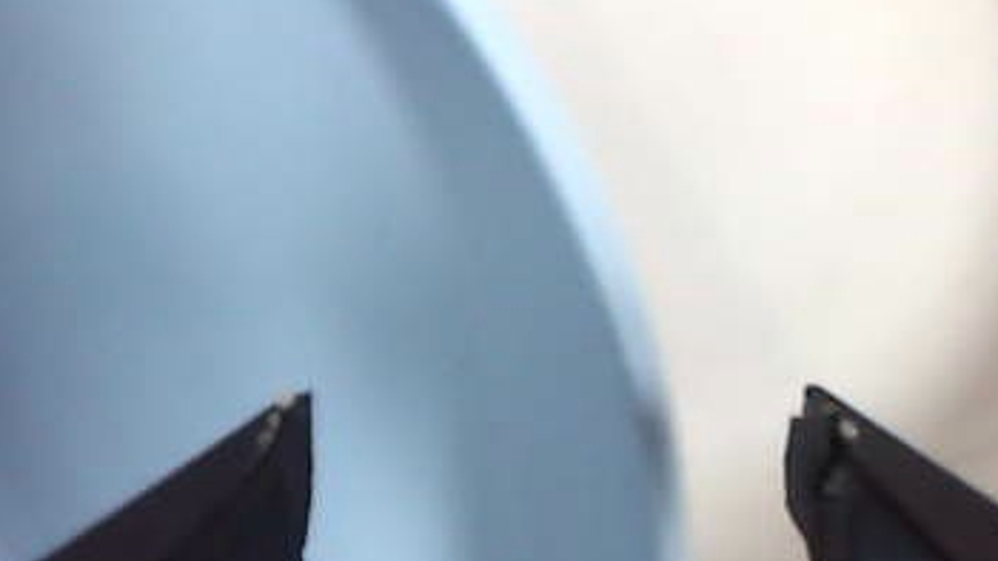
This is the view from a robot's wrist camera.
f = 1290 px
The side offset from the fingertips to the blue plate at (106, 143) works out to 2.9 in left.
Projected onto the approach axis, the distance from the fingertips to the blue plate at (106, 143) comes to 3.3 in.
